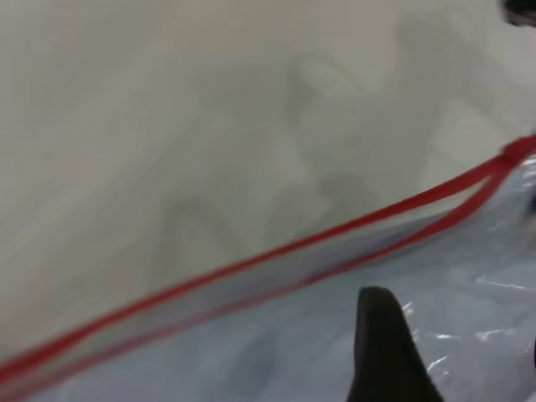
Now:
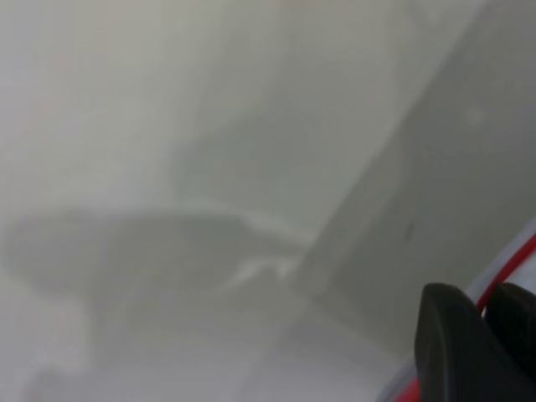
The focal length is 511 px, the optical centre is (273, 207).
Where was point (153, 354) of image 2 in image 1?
out of view
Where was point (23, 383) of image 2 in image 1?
out of view
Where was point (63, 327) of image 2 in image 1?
out of view
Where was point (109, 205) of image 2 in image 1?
out of view
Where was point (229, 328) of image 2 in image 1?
out of view
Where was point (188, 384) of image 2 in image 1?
out of view
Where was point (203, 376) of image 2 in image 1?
out of view
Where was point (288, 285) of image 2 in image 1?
out of view
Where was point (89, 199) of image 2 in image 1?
out of view
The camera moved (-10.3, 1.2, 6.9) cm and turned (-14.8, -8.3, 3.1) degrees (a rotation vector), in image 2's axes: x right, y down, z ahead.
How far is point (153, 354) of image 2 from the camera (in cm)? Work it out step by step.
In image 1: out of view, so can't triangulate
Estimated depth ≈ 18.0 cm
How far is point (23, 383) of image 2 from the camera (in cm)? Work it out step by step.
In image 1: out of view, so can't triangulate
Estimated depth ≈ 16.9 cm
